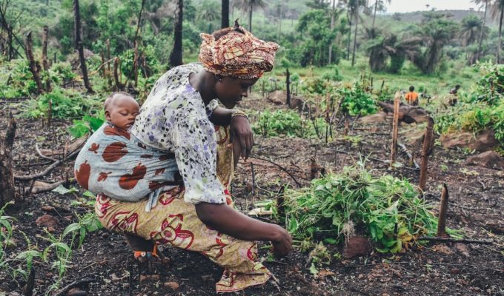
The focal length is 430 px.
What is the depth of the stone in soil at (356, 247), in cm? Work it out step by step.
Edges: (343, 247), (371, 247)
Real size ~ 15.4 cm
Size in pixels = 371 - 343 = 28 px
Distance from the camera = focal length * real size / size in pixels = 430 * 15.4 / 28 = 236.5 cm
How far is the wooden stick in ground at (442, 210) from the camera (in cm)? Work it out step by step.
Edges: (444, 183), (441, 237)
Real size ~ 31.0 cm
Size in pixels = sqrt((444 - 441)**2 + (237 - 183)**2) = 54 px
Distance from the camera = focal length * real size / size in pixels = 430 * 31.0 / 54 = 246.9 cm
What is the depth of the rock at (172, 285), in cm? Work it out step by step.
Edges: (164, 282), (179, 287)
Real size ~ 7.2 cm
Size in pixels = sqrt((179 - 164)**2 + (287 - 282)**2) = 16 px
Distance from the camera = focal length * real size / size in pixels = 430 * 7.2 / 16 = 193.5 cm
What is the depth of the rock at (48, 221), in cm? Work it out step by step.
Edges: (36, 220), (58, 221)
Real size ~ 13.5 cm
Size in pixels = sqrt((58 - 36)**2 + (221 - 220)**2) = 22 px
Distance from the camera = focal length * real size / size in pixels = 430 * 13.5 / 22 = 263.9 cm
